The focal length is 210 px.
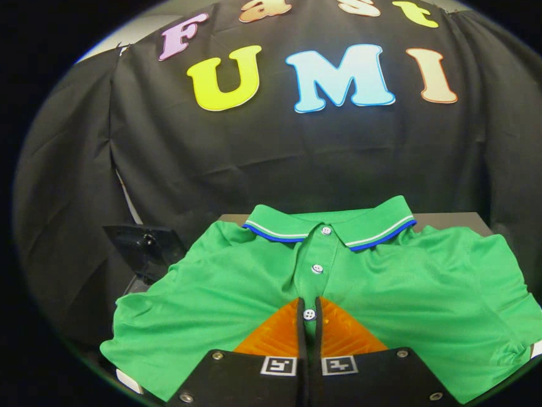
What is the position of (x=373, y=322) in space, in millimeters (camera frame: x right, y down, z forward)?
(68, 97, 109)

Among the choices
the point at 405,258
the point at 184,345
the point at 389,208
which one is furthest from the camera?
the point at 389,208

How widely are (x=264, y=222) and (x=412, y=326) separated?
0.197 meters

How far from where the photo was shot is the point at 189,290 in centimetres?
16.9

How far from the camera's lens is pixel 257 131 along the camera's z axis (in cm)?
74.7

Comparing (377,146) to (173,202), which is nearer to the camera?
(377,146)

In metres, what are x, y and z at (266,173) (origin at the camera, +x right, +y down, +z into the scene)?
(-0.020, -0.134, 0.811)

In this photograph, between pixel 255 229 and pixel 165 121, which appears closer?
pixel 255 229

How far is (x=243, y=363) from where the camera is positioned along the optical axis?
5.9 cm

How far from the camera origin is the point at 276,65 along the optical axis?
615 mm

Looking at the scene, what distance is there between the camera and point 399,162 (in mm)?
640

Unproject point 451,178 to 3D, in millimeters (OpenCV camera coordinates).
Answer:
(709, -134, 589)

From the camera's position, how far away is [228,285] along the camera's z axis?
0.555ft

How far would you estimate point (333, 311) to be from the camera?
11.1cm

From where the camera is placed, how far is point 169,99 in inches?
27.96

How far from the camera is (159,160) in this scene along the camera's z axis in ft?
2.694

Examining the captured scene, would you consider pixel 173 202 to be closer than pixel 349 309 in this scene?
No

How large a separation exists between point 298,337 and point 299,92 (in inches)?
30.92

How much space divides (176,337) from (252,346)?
9.2 centimetres

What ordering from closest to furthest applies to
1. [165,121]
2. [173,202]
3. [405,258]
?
[405,258], [165,121], [173,202]

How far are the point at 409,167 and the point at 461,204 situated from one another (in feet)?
1.074

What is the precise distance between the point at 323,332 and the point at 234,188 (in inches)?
31.75

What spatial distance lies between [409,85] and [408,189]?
47.7cm
